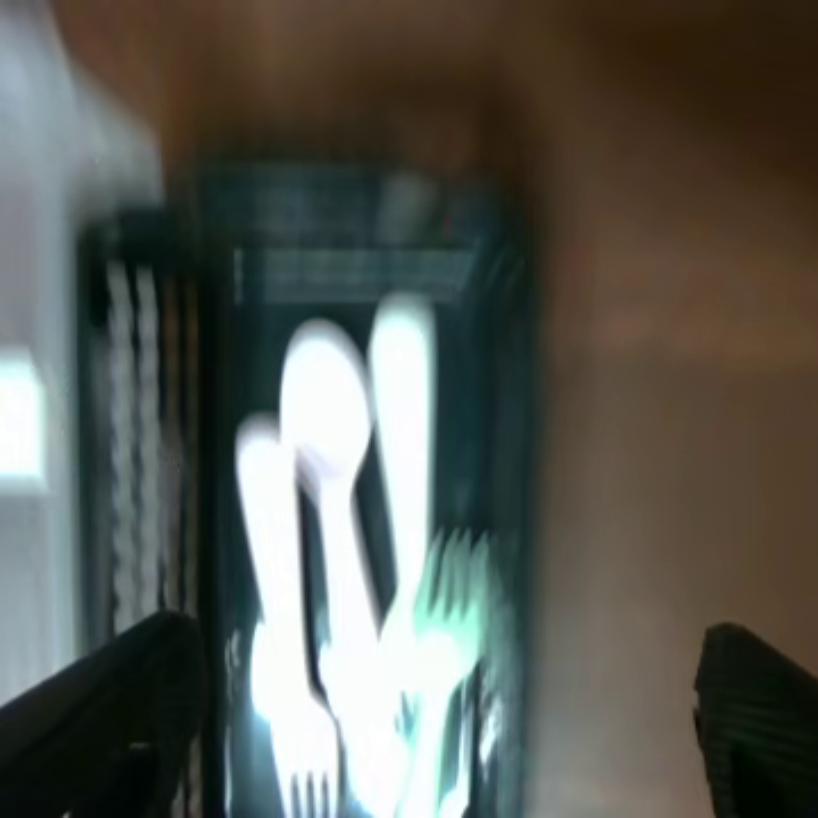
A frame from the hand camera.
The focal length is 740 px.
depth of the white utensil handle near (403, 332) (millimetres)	276
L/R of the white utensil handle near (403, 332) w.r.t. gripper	left
